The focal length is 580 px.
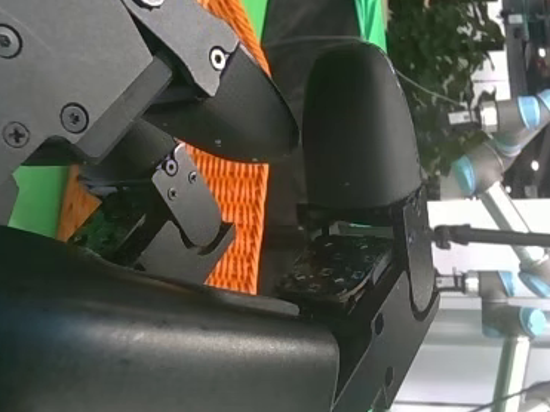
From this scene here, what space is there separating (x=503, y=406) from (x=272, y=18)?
3.418ft

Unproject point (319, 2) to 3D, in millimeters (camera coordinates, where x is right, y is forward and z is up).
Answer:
(95, 1204, 429)

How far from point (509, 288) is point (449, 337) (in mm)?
261

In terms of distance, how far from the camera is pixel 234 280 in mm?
489

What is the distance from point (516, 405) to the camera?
132.7 centimetres

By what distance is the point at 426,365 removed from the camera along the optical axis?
1.794 m

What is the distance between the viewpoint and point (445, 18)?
4.143m

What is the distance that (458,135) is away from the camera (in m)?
1.313

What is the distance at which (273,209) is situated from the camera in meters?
1.062

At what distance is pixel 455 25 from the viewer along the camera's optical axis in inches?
164.18

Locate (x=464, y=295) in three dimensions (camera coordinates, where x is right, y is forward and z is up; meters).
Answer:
(0.504, 1.485, -0.239)

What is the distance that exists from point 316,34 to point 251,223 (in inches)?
30.25

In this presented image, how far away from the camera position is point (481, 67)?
4430 millimetres

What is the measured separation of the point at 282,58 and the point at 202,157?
0.710 meters

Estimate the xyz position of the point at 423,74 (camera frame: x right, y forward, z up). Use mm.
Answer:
(1127, 4273, 1000)

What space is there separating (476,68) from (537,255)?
317.1 cm

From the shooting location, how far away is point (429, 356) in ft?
5.905
